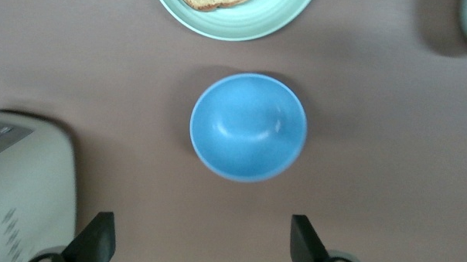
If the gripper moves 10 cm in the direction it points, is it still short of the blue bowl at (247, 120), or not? yes
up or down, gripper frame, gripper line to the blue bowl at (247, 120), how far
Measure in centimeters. up: 3.8 cm
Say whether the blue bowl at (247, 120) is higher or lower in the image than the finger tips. higher
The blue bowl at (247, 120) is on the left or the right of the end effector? right
